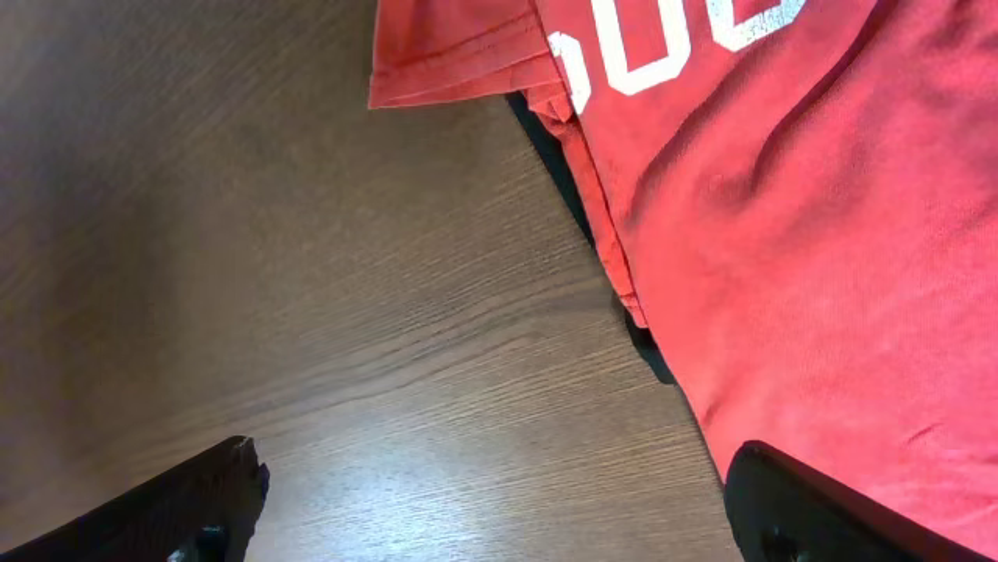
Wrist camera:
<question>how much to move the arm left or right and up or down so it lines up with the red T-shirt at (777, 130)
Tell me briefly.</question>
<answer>The offset is 9.3 cm right and 4.7 cm up.</answer>
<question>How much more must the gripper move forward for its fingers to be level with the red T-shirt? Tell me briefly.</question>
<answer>About 10.1 cm, forward only.</answer>
